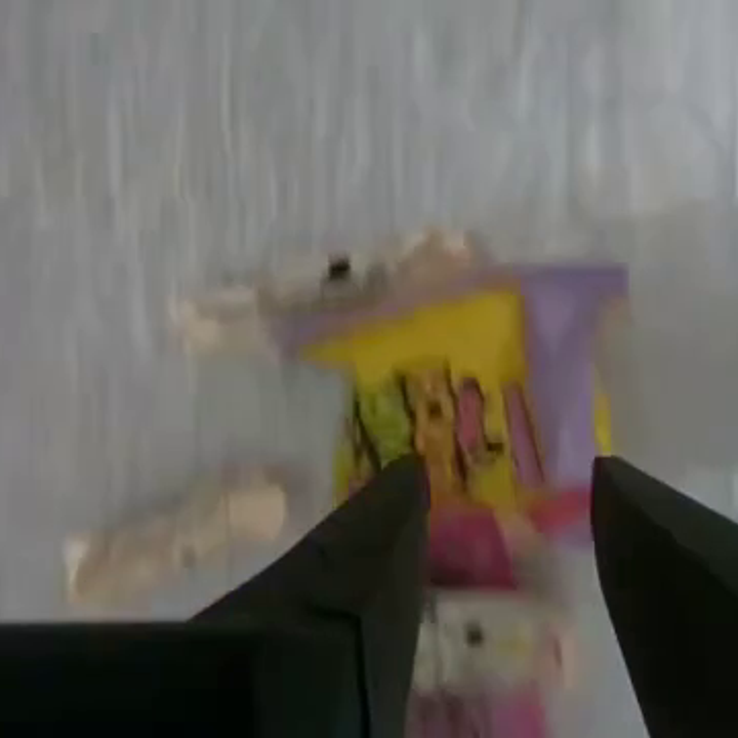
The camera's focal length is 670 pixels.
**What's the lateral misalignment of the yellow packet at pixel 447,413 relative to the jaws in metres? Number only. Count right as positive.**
-0.011

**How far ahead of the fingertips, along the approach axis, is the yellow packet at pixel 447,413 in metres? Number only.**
0.046

